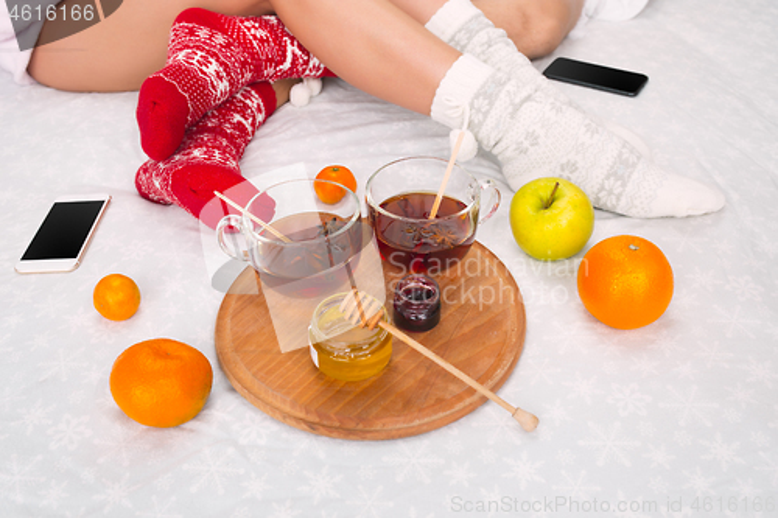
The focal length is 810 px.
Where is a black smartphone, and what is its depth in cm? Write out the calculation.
Pixel: (596, 77)
Opposite edges: (543, 70), (644, 84)
Size in the image = √((644 - 543)² + (84 - 70)²) = 102 px
Physical size ≈ 13.0 cm
Depth = focal length × physical size / size in the image = 810 × 13.0 / 102 = 103.2 cm
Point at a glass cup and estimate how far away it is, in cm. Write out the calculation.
Pixel: (296, 237)
Opposite edges: (217, 237), (363, 237)
Size in the image = 363 - 217 = 146 px
Physical size ≈ 11.4 cm
Depth = focal length × physical size / size in the image = 810 × 11.4 / 146 = 63.2 cm
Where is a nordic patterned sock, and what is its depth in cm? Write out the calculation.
Pixel: (562, 145)
Opposite edges: (441, 83), (714, 210)
Size in the image = √((714 - 441)² + (210 - 83)²) = 301 px
Physical size ≈ 29.5 cm
Depth = focal length × physical size / size in the image = 810 × 29.5 / 301 = 79.4 cm
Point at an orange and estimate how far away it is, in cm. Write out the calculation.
Pixel: (161, 381)
Opposite edges: (111, 383), (212, 381)
Size in the image = √((212 - 111)² + (383 - 381)²) = 101 px
Physical size ≈ 7.4 cm
Depth = focal length × physical size / size in the image = 810 × 7.4 / 101 = 59.3 cm
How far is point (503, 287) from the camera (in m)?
0.682
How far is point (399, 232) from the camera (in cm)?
64.8
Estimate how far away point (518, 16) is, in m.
1.008
